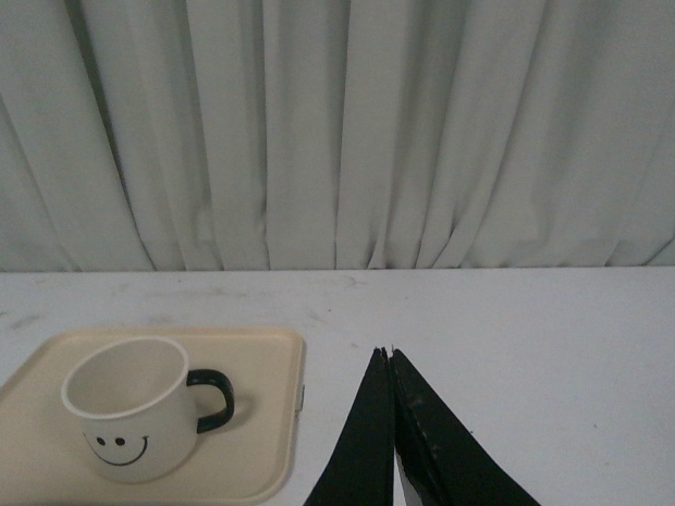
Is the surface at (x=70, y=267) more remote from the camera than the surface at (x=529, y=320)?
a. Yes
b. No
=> a
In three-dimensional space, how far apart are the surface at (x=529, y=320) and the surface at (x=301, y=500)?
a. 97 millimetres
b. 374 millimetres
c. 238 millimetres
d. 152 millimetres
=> b
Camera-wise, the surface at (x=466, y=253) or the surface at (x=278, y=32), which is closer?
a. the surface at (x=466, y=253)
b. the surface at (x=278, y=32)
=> b
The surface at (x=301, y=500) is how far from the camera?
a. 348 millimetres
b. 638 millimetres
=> a
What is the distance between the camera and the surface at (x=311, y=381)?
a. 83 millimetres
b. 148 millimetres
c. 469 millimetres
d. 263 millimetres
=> c
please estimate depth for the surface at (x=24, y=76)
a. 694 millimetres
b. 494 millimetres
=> b
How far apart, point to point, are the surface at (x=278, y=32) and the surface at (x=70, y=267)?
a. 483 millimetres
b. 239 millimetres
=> a
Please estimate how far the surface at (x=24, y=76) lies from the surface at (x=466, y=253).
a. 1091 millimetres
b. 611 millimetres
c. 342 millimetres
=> b
